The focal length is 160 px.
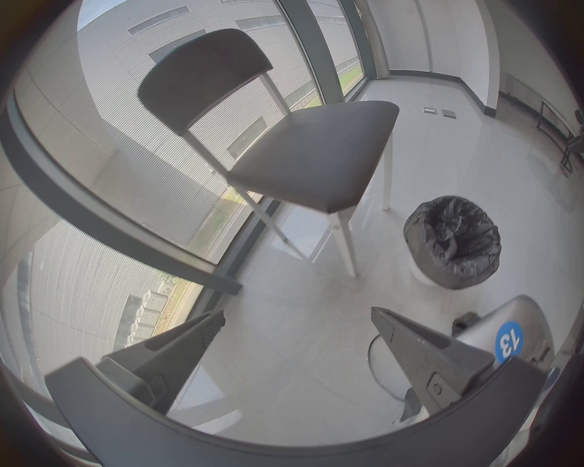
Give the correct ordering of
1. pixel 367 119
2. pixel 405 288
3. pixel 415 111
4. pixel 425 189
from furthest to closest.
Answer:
1. pixel 415 111
2. pixel 425 189
3. pixel 405 288
4. pixel 367 119

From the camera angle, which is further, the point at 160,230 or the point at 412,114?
the point at 412,114

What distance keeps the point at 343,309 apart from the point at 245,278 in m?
0.476

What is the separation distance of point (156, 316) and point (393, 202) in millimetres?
1216

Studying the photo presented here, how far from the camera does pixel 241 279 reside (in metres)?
0.752

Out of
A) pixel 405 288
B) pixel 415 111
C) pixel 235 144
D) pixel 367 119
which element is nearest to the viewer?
pixel 367 119

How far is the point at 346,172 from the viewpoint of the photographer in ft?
0.726

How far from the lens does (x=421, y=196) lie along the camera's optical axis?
57.6 centimetres

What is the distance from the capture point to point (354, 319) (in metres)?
0.482

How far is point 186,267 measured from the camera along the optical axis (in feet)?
1.602

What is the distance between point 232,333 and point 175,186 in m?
0.680

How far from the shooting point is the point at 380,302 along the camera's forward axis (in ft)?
1.556

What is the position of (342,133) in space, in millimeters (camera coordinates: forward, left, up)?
(273, -101, 201)

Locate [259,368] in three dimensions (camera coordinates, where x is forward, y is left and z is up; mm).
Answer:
(508, 131, -540)

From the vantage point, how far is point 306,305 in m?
0.574

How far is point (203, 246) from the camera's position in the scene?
27.24 inches

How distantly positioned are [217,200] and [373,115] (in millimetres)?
681

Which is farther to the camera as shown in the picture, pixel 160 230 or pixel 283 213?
pixel 283 213

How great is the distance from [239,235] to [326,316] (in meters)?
0.573

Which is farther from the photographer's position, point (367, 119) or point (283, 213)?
point (283, 213)

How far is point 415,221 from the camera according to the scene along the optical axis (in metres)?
0.341

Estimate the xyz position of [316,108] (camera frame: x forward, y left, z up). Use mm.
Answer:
(402, -75, 390)

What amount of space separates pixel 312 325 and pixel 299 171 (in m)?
0.521
